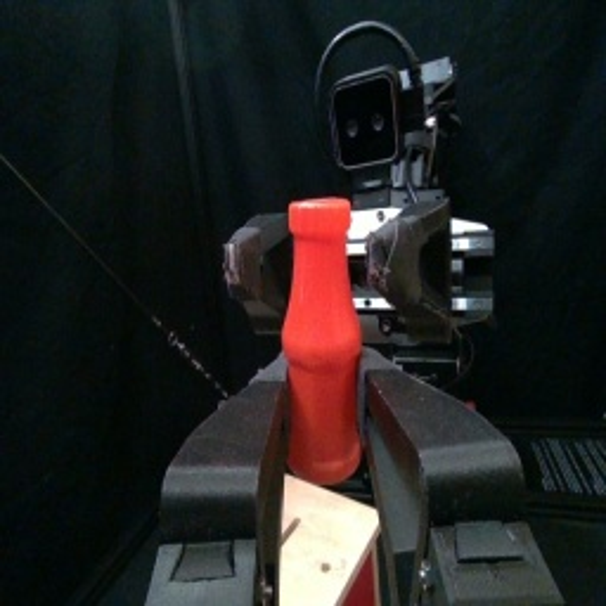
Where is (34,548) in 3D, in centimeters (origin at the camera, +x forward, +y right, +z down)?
(39.9, -29.3, 19.7)

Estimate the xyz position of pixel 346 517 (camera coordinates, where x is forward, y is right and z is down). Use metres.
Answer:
(0.345, 0.039, 0.148)

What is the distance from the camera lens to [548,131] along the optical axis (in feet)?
1.710

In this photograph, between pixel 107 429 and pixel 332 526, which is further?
pixel 107 429

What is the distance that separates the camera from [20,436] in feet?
1.275

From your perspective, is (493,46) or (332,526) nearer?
(332,526)

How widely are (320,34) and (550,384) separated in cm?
55.1

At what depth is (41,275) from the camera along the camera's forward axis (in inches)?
16.26

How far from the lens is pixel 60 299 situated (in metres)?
0.432

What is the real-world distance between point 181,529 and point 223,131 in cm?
64.2

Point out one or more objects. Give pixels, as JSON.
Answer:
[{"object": "red ketchup bottle", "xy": [323, 332]}]

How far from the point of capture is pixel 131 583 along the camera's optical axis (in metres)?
0.479

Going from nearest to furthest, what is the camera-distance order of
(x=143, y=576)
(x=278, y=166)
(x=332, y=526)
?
1. (x=332, y=526)
2. (x=143, y=576)
3. (x=278, y=166)

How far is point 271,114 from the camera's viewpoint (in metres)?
0.615

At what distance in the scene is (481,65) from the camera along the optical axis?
0.526 meters

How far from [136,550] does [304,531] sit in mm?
312

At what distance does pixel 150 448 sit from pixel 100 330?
0.162 meters

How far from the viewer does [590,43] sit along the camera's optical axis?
1.617 feet
